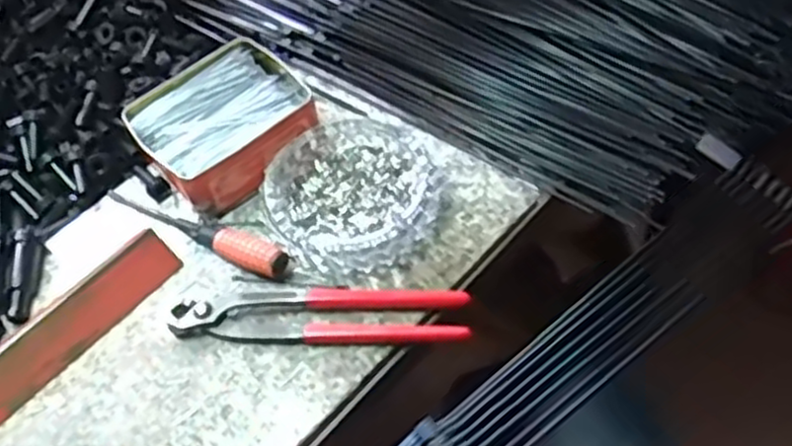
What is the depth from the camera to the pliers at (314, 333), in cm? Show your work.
Edges: (167, 327), (468, 327)
True size parallel to the image plane ~ 20.0 cm
Size in the image = 468 - 167 = 301 px
Focal length ~ 760 px
Distance from the camera = focal length * true size / size in the image = 760 * 20.0 / 301 = 50.5 cm
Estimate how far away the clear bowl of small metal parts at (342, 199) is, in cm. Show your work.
Edges: (262, 197), (445, 198)
True size parallel to the image plane ~ 13.2 cm
Size in the image = sqrt((445 - 262)**2 + (198 - 197)**2) = 183 px
Distance from the camera = focal length * true size / size in the image = 760 * 13.2 / 183 = 54.8 cm
